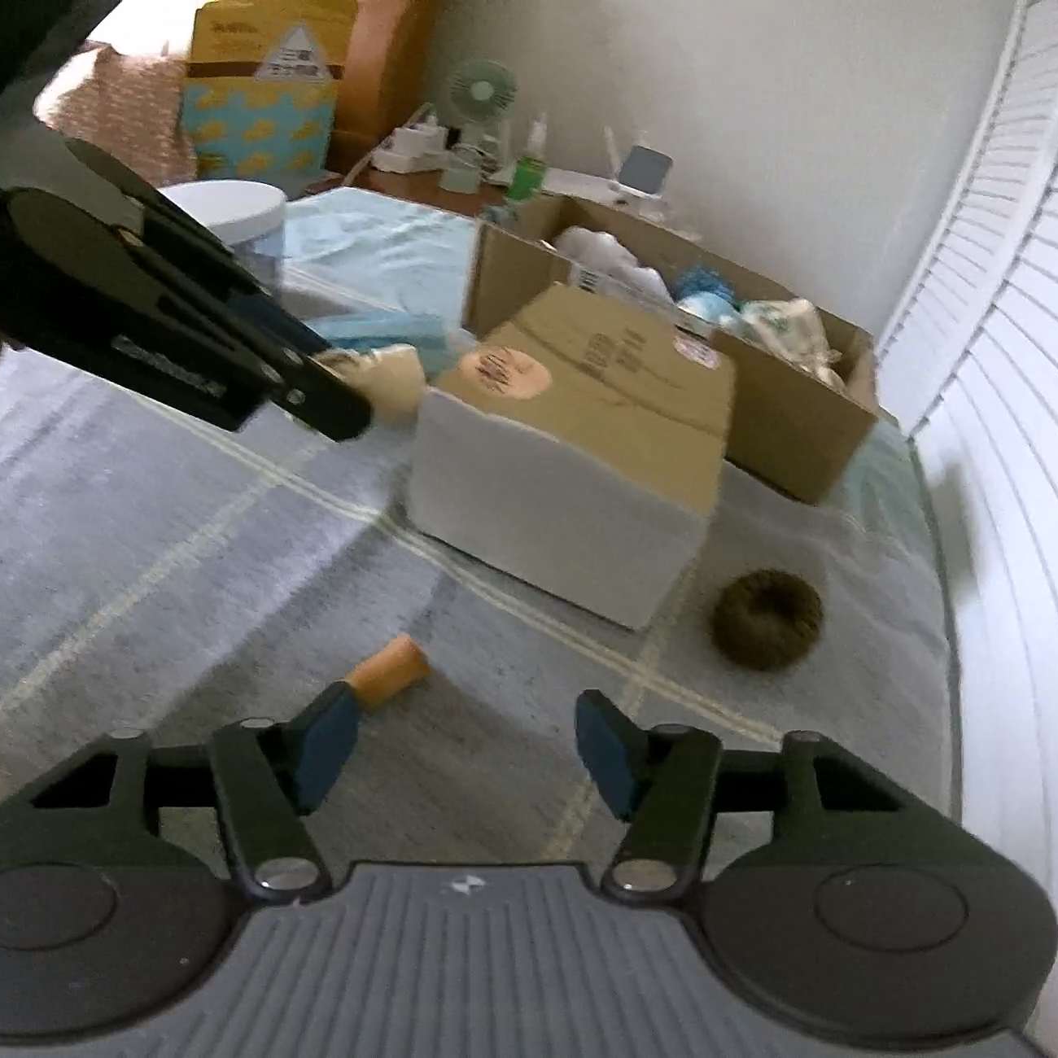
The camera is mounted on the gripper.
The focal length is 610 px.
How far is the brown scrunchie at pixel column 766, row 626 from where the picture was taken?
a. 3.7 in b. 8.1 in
b.
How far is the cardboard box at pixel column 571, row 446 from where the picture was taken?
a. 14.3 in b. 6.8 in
b.
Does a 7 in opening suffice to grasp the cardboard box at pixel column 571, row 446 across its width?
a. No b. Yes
b.
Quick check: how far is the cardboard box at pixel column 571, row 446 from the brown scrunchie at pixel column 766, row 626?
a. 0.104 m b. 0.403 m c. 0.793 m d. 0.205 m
a.
